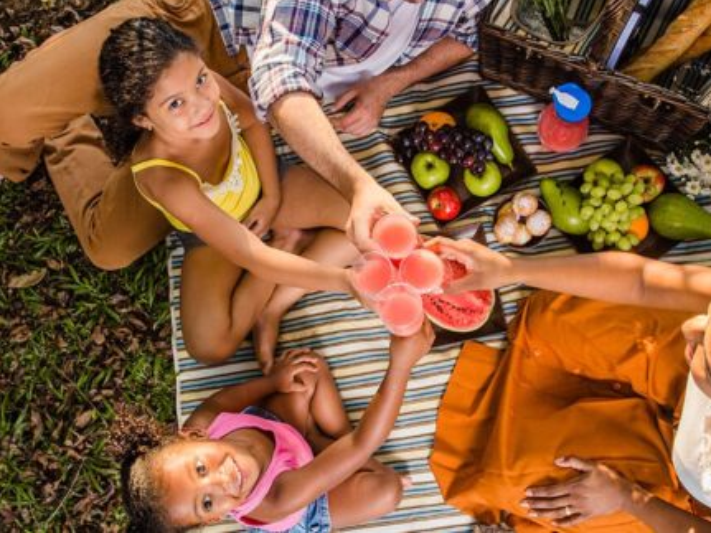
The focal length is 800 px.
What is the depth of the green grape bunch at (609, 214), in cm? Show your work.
Endpoints: (601, 167), (601, 250)
Physical span ≈ 30.9 cm
Span in pixels = 250 - 167 = 83 px
Distance = focal length * physical span / span in pixels = 800 * 30.9 / 83 = 297.8 cm
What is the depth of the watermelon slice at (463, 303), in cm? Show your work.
Endpoints: (424, 294), (483, 326)
Physical span ≈ 25.9 cm
Span in pixels = sqrt((483 - 424)^2 + (326 - 294)^2) = 67 px
Distance = focal length * physical span / span in pixels = 800 * 25.9 / 67 = 309.3 cm
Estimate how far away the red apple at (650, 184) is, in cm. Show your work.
Endpoints: (638, 165), (654, 199)
Physical span ≈ 14.2 cm
Span in pixels = sqrt((654 - 638)^2 + (199 - 165)^2) = 38 px
Distance = focal length * physical span / span in pixels = 800 * 14.2 / 38 = 298.9 cm
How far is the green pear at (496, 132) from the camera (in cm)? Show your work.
Endpoints: (467, 108), (513, 162)
Physical span ≈ 28.0 cm
Span in pixels = sqrt((513 - 467)^2 + (162 - 108)^2) = 71 px
Distance = focal length * physical span / span in pixels = 800 * 28.0 / 71 = 315.5 cm
